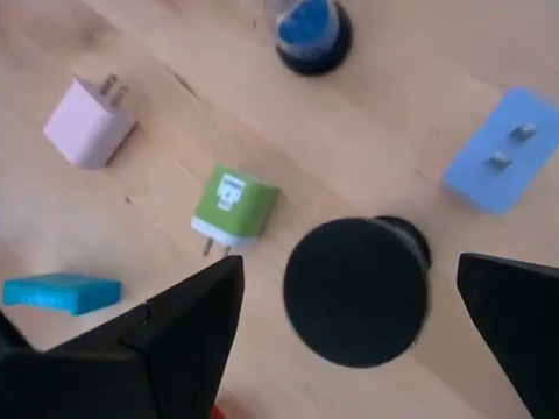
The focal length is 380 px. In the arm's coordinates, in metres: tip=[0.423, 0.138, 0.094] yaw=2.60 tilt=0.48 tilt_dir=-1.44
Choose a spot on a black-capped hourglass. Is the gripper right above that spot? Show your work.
Black-capped hourglass: pixel (355, 290)
Where the gripper would land: (358, 270)
Error right in the picture ≈ -0.001 m
Error up in the picture ≈ -0.006 m
Picture right, in the arm's axes = (cos(yaw), sin(yaw)) = (cos(2.60), sin(2.60)) = (-0.857, 0.516)
Picture up, in the arm's axes = (-sin(yaw), cos(yaw)) = (-0.516, -0.857)
Move = error right × picture right + error up × picture up = -0.001 × (-0.857, 0.516) + (-0.006) × (-0.516, -0.857) = (0.004, 0.005) m
Target = tip + move = (0.423, 0.138) + (0.004, 0.005) = (0.427, 0.143) m
Distance to move = √(0.004² + 0.005²) = 0.006 m
Lined up (within 0.02 m)? 0.006 < 0.02, so yes
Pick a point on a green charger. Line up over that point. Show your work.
Green charger: pixel (234, 208)
Where the gripper would land: (358, 270)
Error right in the picture ≈ -0.082 m
Error up in the picture ≈ 0.018 m
Picture right, in the arm's axes = (cos(yaw), sin(yaw)) = (cos(2.60), sin(2.60)) = (-0.857, 0.516)
Picture up, in the arm's axes = (-sin(yaw), cos(yaw)) = (-0.516, -0.857)
Move = error right × picture right + error up × picture up = -0.082 × (-0.857, 0.516) + 0.018 × (-0.516, -0.857) = (0.061, -0.058) m
Target = tip + move = (0.423, 0.138) + (0.061, -0.058) = (0.484, 0.080) m
Distance to move = √(0.061² + (-0.058)²) = 0.084 m
Lined up to begin with (within 0.02 m)? 0.084 ≥ 0.02, so no
